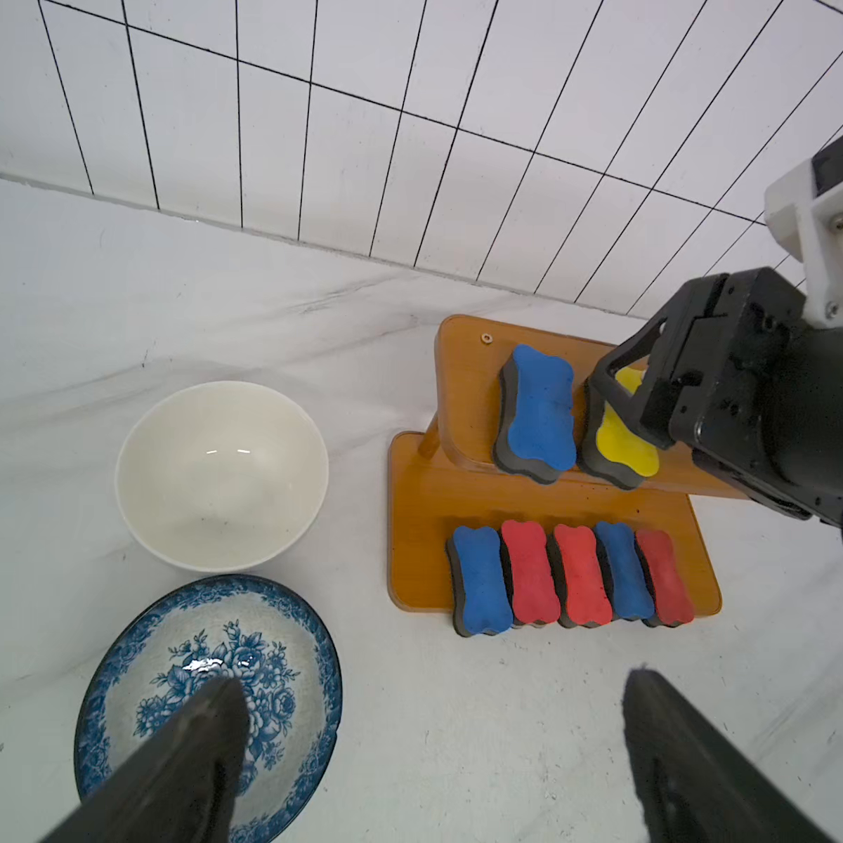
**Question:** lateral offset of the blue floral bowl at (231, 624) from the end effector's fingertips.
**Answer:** About 11.1 centimeters left.

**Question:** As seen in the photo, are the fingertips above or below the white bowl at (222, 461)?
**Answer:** In the photo, the fingertips are below the white bowl at (222, 461).

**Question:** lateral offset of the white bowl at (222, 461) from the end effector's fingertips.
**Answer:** About 13.9 centimeters left.

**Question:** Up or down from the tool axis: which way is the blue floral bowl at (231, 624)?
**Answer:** You'd move down.

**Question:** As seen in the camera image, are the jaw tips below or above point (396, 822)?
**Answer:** The jaw tips appear above point (396, 822) in the camera image.

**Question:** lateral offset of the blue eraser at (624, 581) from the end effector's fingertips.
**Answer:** About 15.4 centimeters right.

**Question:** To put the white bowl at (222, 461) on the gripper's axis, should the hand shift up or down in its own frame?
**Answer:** You'd move down.

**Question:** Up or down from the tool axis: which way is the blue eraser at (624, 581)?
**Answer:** Go down.

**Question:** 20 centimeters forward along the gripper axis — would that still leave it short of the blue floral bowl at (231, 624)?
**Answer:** No

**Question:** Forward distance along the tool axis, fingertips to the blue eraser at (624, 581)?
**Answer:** I'd say 20.7 centimeters.

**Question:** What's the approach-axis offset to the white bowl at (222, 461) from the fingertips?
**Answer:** 22.3 centimeters.

